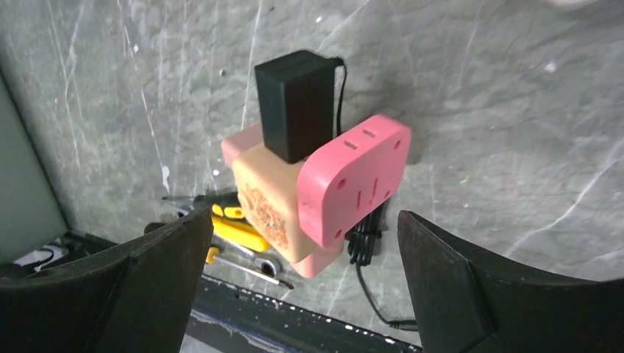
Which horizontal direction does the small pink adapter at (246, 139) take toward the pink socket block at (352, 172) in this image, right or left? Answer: right
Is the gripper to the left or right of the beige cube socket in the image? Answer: right
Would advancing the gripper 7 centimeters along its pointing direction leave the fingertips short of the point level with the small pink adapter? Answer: Yes
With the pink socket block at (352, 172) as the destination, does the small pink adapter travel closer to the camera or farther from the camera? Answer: closer
